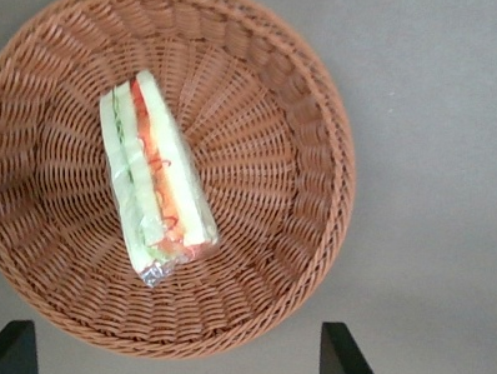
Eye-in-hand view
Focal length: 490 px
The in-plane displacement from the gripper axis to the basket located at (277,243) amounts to 6.4 centimetres to the right and 4.6 centimetres down.
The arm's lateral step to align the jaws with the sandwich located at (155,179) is 2.7 centimetres to the left.
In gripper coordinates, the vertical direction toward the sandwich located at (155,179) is up.
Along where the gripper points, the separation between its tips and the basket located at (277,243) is 23.9 centimetres.
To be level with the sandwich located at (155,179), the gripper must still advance 15.6 centimetres.
